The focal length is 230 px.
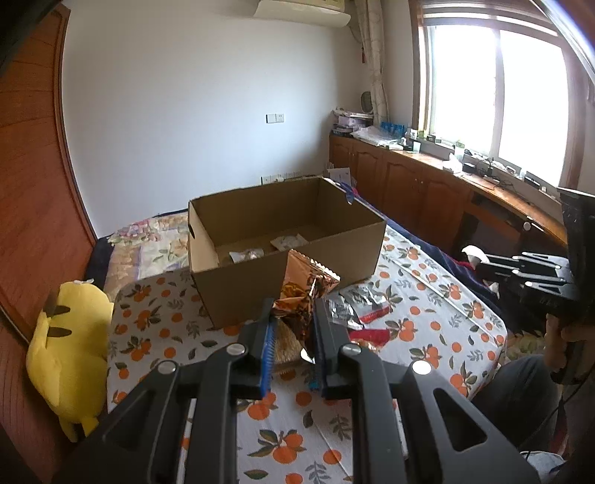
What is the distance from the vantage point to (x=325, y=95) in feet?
6.252

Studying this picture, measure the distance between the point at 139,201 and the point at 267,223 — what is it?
1818 millimetres

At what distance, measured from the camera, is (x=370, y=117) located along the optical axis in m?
1.891

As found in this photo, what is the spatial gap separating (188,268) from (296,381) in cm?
31.6

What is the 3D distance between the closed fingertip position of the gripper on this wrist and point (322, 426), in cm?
19.9

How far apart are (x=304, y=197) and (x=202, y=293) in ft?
1.121

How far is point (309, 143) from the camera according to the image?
2.138 meters

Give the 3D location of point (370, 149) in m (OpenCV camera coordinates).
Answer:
(0.630, -0.818, 1.731)

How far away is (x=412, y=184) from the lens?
145.5cm

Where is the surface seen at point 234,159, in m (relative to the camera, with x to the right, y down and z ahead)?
(-0.555, -0.794, 1.927)

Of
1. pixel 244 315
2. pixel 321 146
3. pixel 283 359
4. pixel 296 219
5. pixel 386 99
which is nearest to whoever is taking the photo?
pixel 283 359

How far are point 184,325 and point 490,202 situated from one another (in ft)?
5.108

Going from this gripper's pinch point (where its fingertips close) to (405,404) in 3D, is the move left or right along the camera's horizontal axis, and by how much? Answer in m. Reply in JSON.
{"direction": "right", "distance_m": 0.037}

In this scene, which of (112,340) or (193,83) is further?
(193,83)

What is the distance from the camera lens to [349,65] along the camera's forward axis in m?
1.788

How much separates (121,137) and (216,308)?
1.958 metres

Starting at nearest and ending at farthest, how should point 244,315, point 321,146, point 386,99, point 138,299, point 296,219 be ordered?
point 244,315
point 138,299
point 296,219
point 386,99
point 321,146

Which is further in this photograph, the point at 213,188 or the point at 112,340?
the point at 213,188

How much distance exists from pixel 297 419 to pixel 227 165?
2050 millimetres

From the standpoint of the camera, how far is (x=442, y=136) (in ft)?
4.966

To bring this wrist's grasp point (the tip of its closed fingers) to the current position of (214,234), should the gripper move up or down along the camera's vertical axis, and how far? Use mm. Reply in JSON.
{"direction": "up", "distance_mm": 62}

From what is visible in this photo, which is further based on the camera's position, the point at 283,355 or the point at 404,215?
the point at 404,215

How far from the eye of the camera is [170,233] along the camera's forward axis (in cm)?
103.9

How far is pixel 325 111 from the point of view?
2011 millimetres

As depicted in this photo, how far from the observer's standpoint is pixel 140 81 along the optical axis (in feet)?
3.743

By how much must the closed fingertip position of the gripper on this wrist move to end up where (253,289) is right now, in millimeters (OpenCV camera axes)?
(-58, 24, 178)

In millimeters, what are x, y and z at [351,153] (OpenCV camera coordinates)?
(520, -876, 1976)
